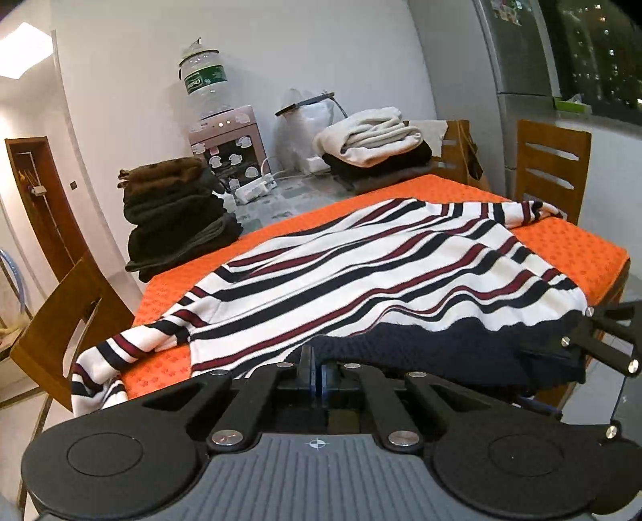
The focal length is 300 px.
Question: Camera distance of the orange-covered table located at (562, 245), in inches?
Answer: 14.0

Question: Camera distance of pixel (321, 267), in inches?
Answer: 18.0

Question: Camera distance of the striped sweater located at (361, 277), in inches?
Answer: 16.0

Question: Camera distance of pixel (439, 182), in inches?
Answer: 28.2

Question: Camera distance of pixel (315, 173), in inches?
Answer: 41.9

